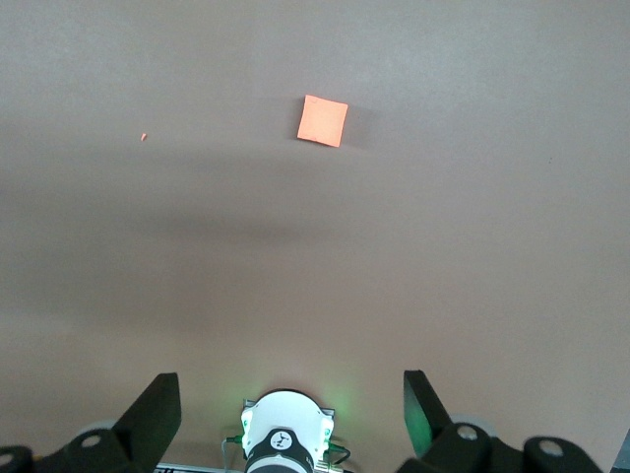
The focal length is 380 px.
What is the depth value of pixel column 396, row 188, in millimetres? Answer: roughly 609 millimetres
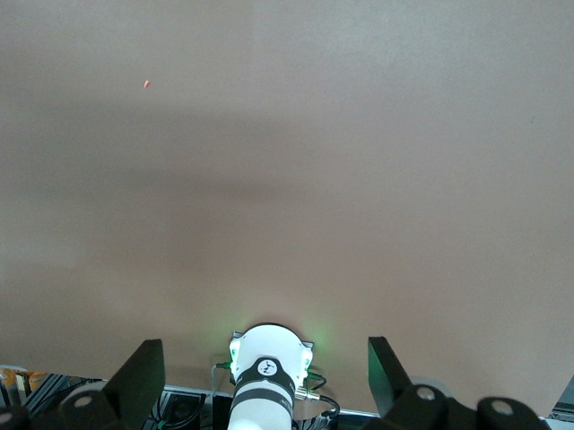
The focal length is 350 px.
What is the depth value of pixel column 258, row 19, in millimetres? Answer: roughly 529 millimetres
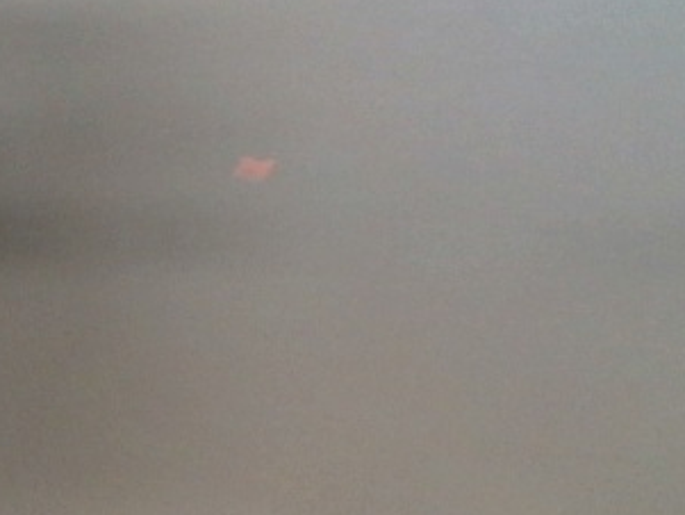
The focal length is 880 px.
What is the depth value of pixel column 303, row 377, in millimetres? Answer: roughly 507 millimetres
